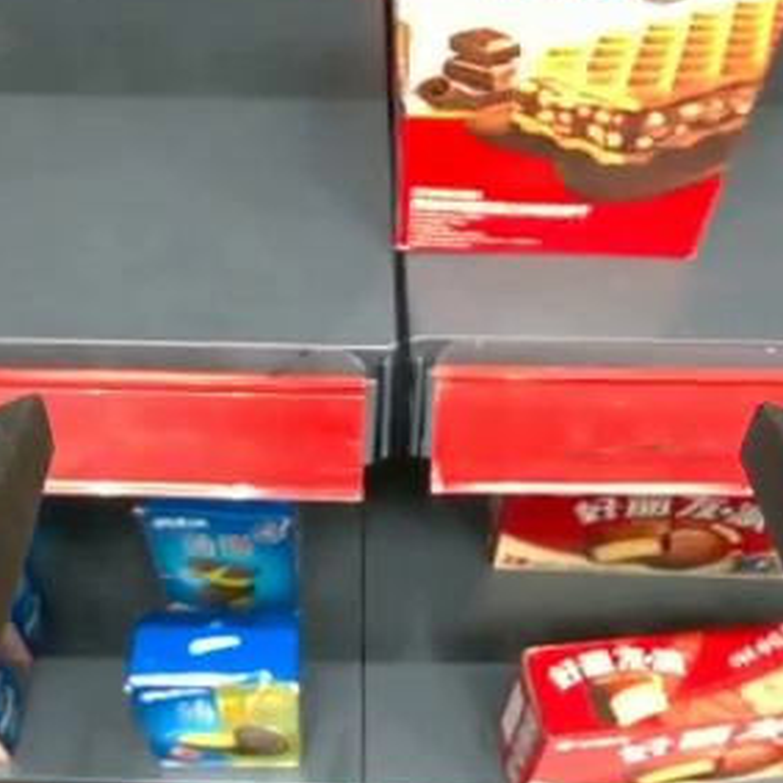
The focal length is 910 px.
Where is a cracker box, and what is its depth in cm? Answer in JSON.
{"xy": [585, 65], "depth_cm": 23.2}
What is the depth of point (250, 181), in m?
0.313
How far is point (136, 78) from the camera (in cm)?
36.1
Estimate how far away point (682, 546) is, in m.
0.628
